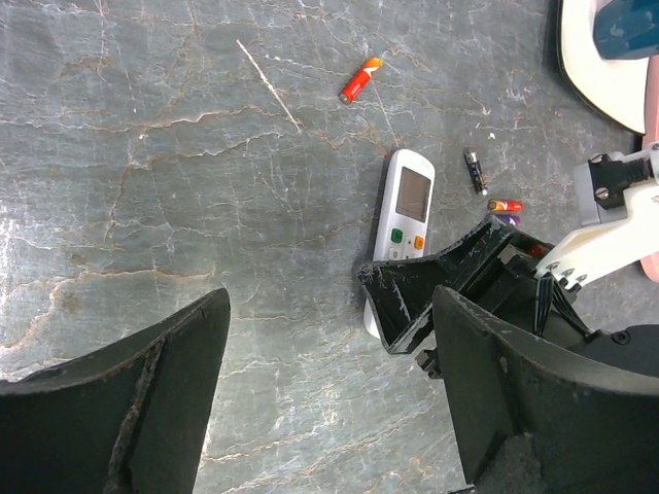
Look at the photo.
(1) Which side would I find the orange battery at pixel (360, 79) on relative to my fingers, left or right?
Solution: That's right.
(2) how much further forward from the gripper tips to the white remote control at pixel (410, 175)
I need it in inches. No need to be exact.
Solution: The white remote control at pixel (410, 175): 6 inches.
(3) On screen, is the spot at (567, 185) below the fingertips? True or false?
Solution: False.
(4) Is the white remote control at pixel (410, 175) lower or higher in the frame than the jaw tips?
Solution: In the frame, the white remote control at pixel (410, 175) appears higher than the jaw tips.
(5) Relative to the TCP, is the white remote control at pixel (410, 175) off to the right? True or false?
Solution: true
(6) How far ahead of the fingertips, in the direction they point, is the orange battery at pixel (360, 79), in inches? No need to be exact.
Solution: Estimated 8 inches.
